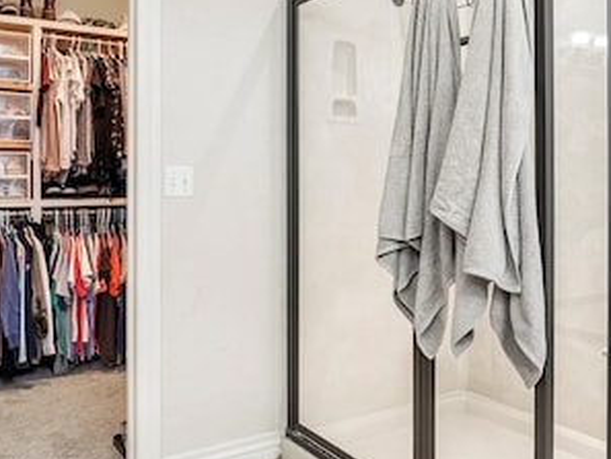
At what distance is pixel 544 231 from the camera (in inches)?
60.8

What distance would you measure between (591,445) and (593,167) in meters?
0.74

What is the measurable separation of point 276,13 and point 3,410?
2.36m

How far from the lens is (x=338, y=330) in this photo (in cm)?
235

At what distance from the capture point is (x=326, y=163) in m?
2.37

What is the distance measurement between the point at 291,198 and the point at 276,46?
0.62 meters

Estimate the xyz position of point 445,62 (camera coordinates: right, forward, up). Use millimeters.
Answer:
(381, 1706, 456)

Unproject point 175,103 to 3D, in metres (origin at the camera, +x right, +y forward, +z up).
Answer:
(-0.48, 2.31, 0.46)

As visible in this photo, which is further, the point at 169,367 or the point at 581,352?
the point at 169,367

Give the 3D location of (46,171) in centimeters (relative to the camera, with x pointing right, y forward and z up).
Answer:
(-156, 381, 35)

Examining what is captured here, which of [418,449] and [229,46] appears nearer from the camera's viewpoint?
[418,449]

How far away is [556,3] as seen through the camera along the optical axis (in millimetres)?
1554

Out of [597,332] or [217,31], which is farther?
[217,31]

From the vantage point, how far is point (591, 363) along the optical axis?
1721 millimetres

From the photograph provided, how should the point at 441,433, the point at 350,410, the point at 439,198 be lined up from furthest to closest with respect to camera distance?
the point at 350,410, the point at 441,433, the point at 439,198

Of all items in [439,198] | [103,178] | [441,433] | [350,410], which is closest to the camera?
[439,198]

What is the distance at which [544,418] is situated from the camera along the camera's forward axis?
159cm

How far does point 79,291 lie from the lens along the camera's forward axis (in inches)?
146

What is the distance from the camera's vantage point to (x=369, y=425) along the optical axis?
2.23m

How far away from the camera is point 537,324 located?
1505mm

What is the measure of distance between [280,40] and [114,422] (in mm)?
1925

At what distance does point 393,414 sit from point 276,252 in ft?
2.64

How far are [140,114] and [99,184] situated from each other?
1.94 m
